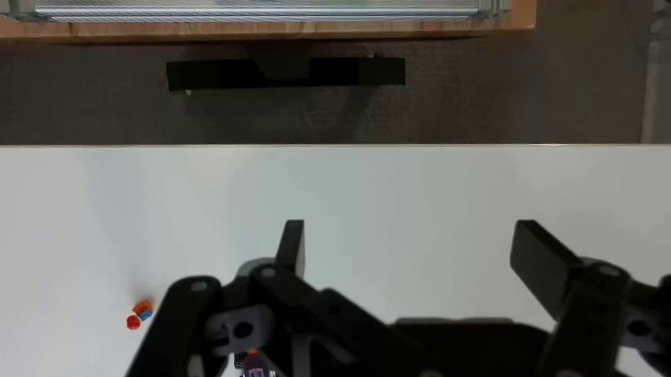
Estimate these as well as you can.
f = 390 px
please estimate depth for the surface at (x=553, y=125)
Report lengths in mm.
1194 millimeters.
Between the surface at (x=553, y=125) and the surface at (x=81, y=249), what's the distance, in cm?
125.2 centimeters.
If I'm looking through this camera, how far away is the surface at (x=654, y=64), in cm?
118.9 centimeters.
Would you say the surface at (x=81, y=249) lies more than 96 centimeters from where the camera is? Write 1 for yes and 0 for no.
0
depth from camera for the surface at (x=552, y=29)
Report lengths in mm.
1162 millimeters.
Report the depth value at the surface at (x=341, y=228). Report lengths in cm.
41.6 centimeters.
